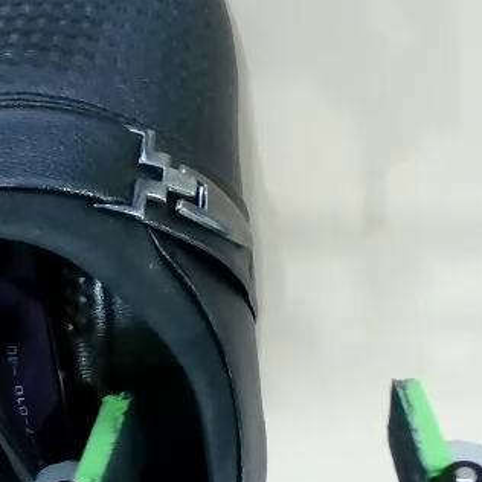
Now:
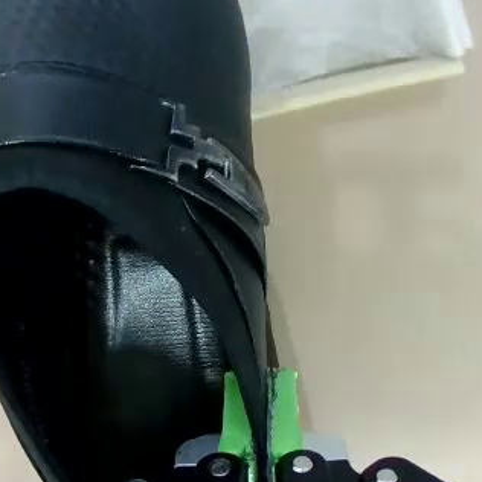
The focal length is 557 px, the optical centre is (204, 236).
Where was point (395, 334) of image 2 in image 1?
hidden
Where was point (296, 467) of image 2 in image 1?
on the gripper
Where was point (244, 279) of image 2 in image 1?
on the gripper
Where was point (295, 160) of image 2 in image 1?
out of view
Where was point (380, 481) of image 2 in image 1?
on the gripper
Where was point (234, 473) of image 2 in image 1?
on the gripper
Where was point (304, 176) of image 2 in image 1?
out of view
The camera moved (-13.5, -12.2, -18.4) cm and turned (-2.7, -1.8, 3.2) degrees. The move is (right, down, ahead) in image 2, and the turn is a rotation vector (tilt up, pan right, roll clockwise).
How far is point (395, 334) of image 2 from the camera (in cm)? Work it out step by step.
Same point in image 1: hidden, so can't triangulate
Depth ≈ 35.6 cm
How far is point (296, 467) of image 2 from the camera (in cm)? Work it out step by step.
Same point in image 1: it moves with the camera, so can't triangulate
Depth ≈ 9.8 cm
